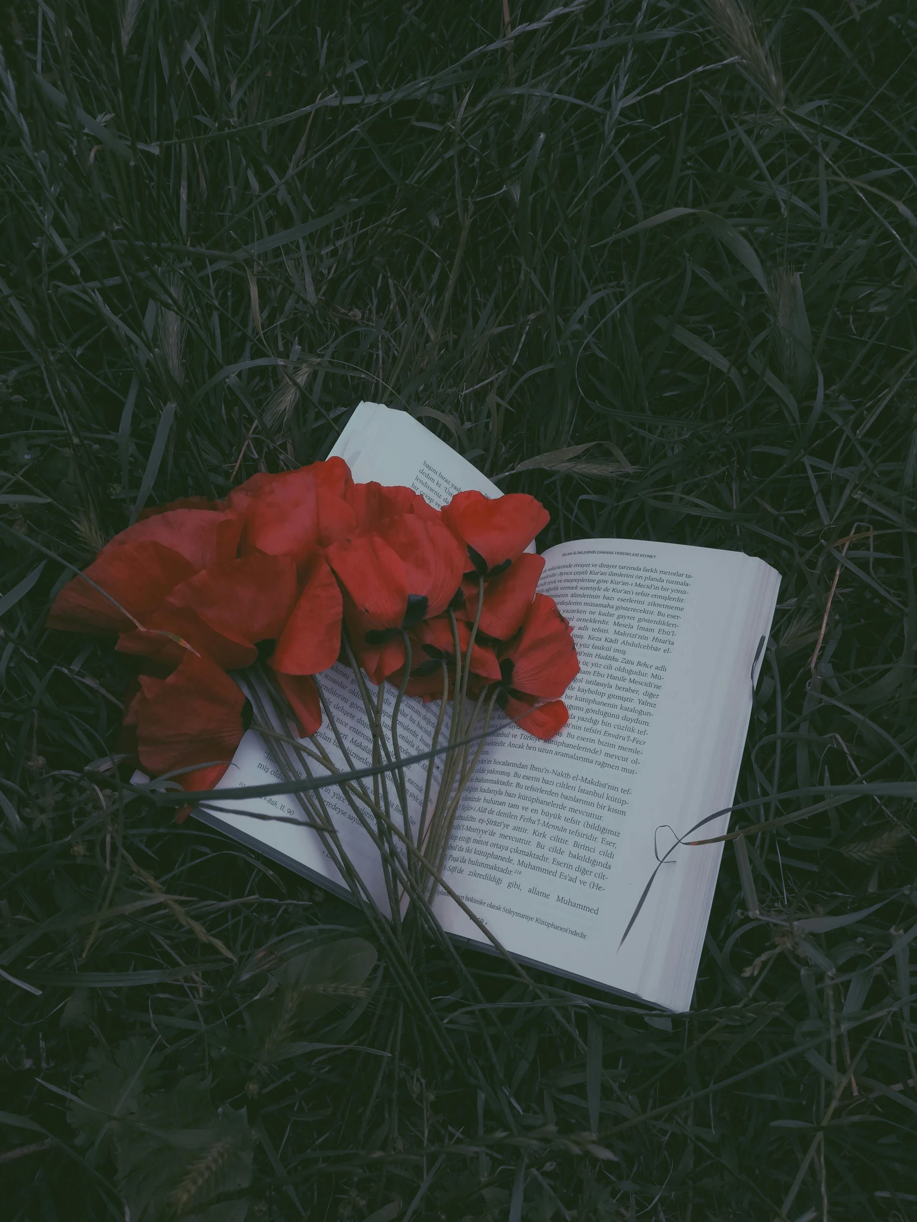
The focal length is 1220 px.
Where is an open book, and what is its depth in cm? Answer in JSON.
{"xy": [582, 780], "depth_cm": 54.8}
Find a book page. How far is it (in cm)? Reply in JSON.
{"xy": [253, 762], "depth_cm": 52.2}
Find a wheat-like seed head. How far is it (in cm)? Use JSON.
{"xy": [784, 319], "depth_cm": 60.8}
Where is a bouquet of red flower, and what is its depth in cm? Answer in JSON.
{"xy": [319, 616], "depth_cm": 47.8}
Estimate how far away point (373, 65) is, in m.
0.672
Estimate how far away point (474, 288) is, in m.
0.676
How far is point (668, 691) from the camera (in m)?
0.562
